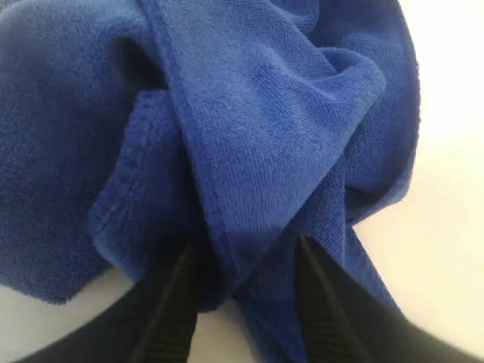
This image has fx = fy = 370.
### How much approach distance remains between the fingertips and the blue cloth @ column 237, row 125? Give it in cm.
About 0.7 centimeters along the axis.

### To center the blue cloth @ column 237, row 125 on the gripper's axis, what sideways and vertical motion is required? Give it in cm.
You'd move 0.2 centimeters to the left and 4.4 centimeters up.

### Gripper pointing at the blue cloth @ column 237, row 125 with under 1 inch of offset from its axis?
nope

